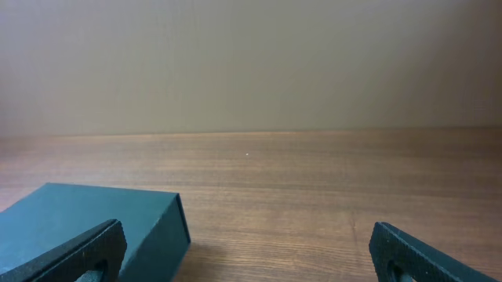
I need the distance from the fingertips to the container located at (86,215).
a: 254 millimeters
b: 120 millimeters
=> a
